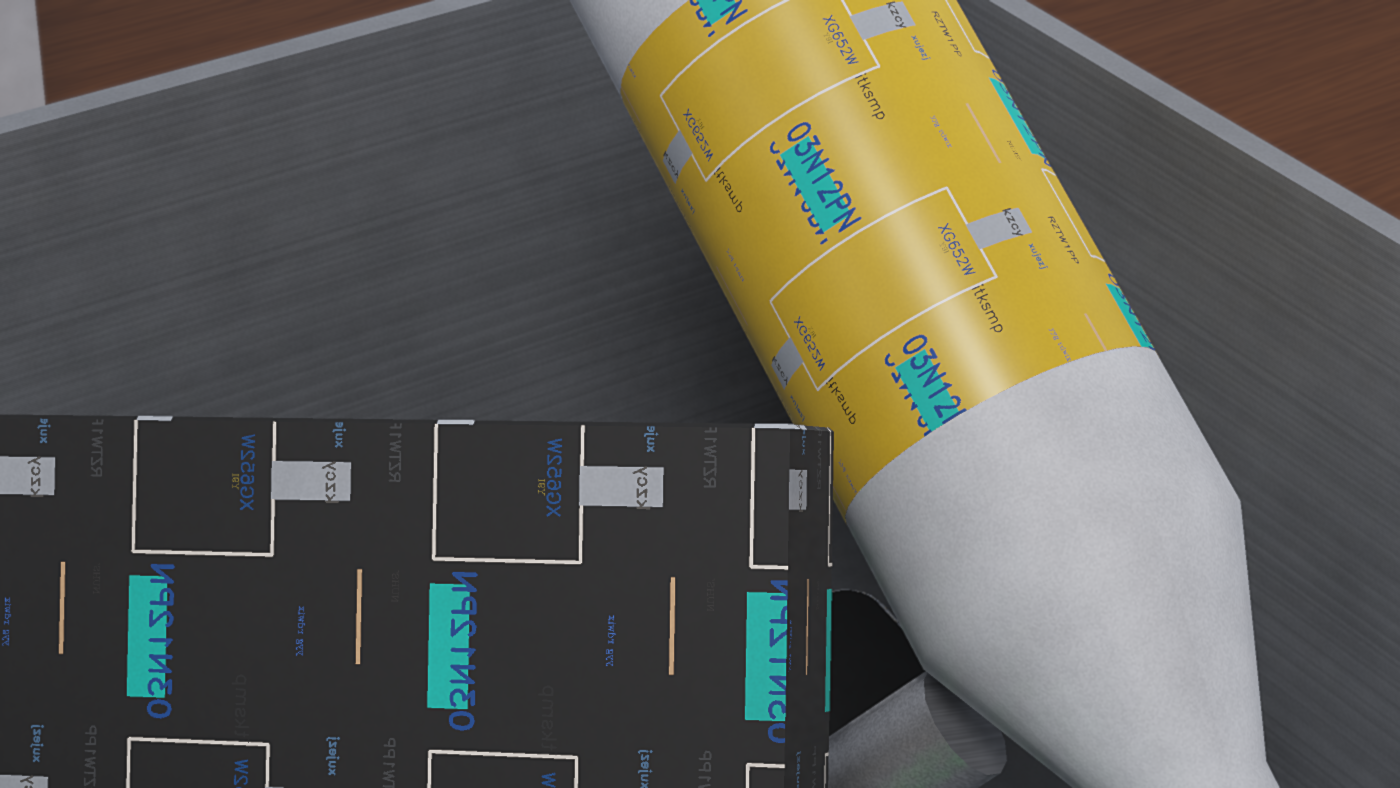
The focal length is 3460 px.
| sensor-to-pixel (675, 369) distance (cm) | 96.3 |
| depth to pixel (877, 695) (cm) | 88.8 |
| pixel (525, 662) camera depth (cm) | 66.6 |
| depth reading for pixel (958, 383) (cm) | 71.0 |
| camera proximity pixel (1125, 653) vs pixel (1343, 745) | pixel (1125, 653) |
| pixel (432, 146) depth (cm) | 87.8 |
